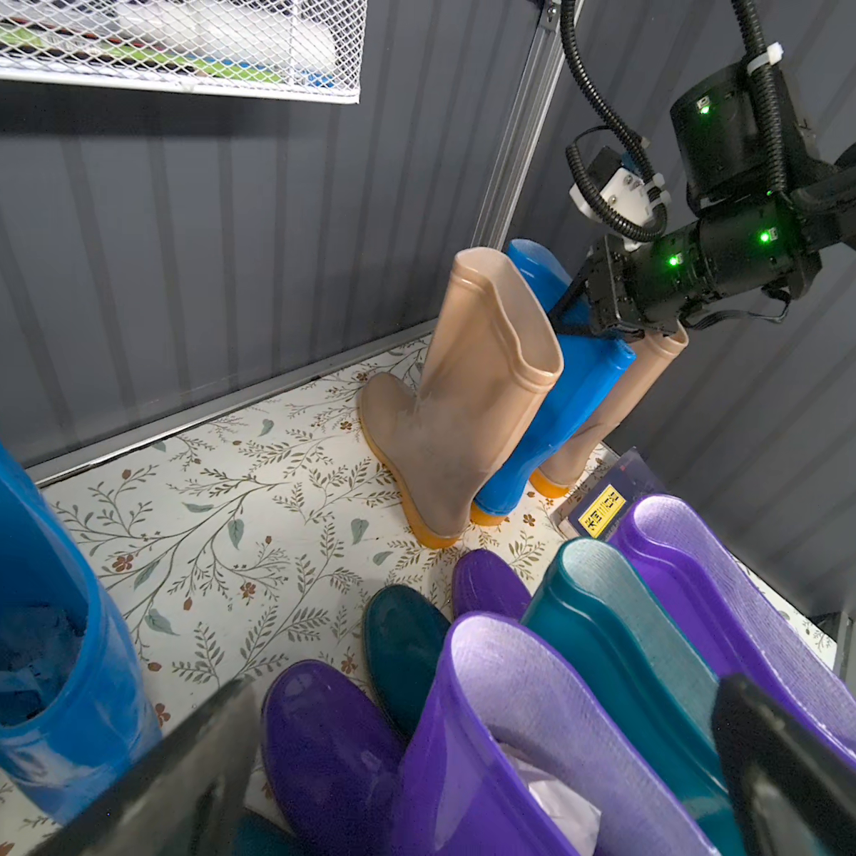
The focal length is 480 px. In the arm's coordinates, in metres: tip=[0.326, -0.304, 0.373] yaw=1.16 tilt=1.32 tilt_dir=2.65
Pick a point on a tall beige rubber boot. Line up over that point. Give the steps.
Tall beige rubber boot: at (441, 435)
Going straight down, the gripper lands: below the picture
Offset right in the picture ≈ 0.027 m
Offset up in the picture ≈ 0.298 m
Picture right, in the arm's axes = (cos(yaw), sin(yaw)) = (cos(1.16), sin(1.16)) = (0.399, 0.917)
Picture up, in the arm's axes = (-sin(yaw), cos(yaw)) = (-0.917, 0.399)
Move = offset right * picture right + offset up * picture up = 0.027 * (0.399, 0.917) + 0.298 * (-0.917, 0.399) = (-0.262, 0.144) m
Target = tip + move = (0.326, -0.304) + (-0.262, 0.144) = (0.064, -0.160) m
Distance to move = sqrt((-0.262)^2 + 0.144^2) = 0.299 m
Already lined up (within 0.02 m)? 0.299 >= 0.02, so no
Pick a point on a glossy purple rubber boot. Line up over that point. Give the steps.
Glossy purple rubber boot: at (732, 625)
Going straight down, the gripper lands: below the picture
Offset right in the picture ≈ 0.165 m
Offset up in the picture ≈ 0.082 m
Picture right, in the arm's axes = (cos(yaw), sin(yaw)) = (cos(1.16), sin(1.16)) = (0.399, 0.917)
Picture up, in the arm's axes = (-sin(yaw), cos(yaw)) = (-0.917, 0.399)
Move = offset right * picture right + offset up * picture up = 0.165 * (0.399, 0.917) + 0.082 * (-0.917, 0.399) = (-0.009, 0.184) m
Target = tip + move = (0.326, -0.304) + (-0.009, 0.184) = (0.317, -0.120) m
Distance to move = sqrt((-0.009)^2 + 0.184^2) = 0.184 m
Already lined up (within 0.02 m)? 0.184 >= 0.02, so no
